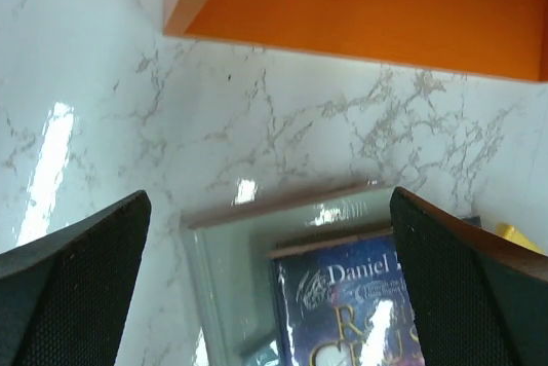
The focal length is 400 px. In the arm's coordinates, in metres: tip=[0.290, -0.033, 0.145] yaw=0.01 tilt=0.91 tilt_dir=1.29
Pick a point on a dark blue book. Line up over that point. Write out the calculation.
Dark blue book: pixel (342, 301)
Going straight down, the gripper lands at: (200, 168)
Offset right in the image ≈ 0.077 m
Offset up in the image ≈ -0.083 m
Image right, in the arm's axes = (cos(yaw), sin(yaw)) = (cos(0.01), sin(0.01)) = (1.000, 0.010)
Image up, in the arm's axes = (-sin(yaw), cos(yaw)) = (-0.010, 1.000)
Move = offset right · image right + offset up · image up = 0.077 · (1.000, 0.010) + (-0.083) · (-0.010, 1.000) = (0.078, -0.082) m
Target = tip + move = (0.290, -0.033) + (0.078, -0.082) = (0.368, -0.115) m
Length of the move = √(0.078² + (-0.082)²) = 0.113 m
Lined up before moving (within 0.02 m)? 0.113 ≥ 0.02, so no
